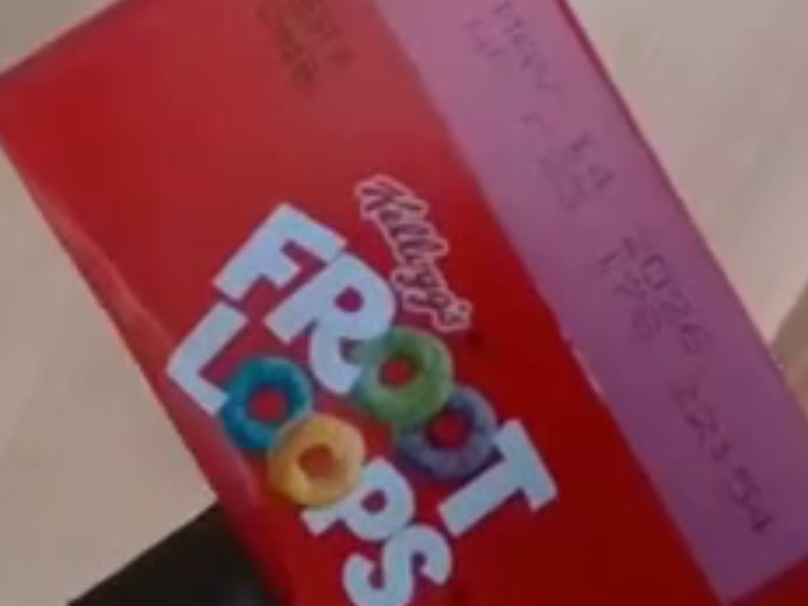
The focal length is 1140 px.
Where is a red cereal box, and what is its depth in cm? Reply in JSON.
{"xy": [358, 201], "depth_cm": 8.0}
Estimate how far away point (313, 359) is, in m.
0.081
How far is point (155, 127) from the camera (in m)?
0.080
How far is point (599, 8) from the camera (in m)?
0.213
